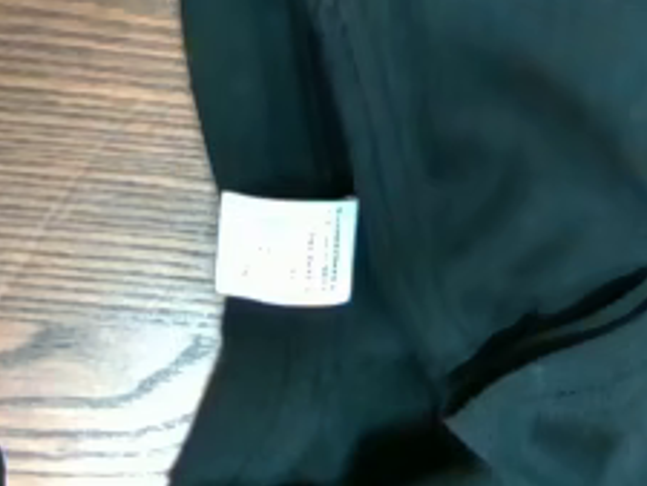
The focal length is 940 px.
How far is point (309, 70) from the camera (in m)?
0.219
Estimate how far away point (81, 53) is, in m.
0.216
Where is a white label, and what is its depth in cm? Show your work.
Location: (283, 240)
Edges: (220, 247), (352, 254)
Size in the image = √((352 − 220)² + (254 − 247)²) = 132 px
True size ≈ 3.2 cm
Depth = focal length × true size ÷ size in the image = 940 × 3.2 ÷ 132 = 22.8 cm
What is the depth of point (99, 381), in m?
0.244
